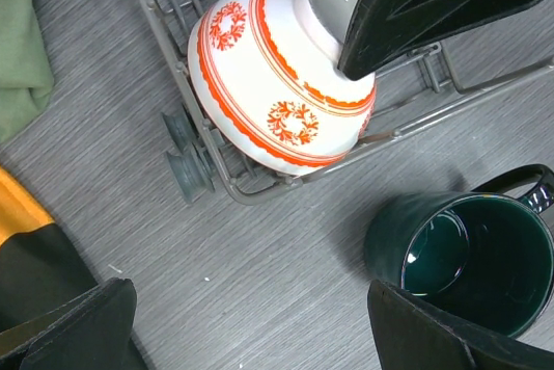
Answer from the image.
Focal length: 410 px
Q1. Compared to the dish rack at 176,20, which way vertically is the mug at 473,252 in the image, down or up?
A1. down

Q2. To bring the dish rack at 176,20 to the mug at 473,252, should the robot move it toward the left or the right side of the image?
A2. right

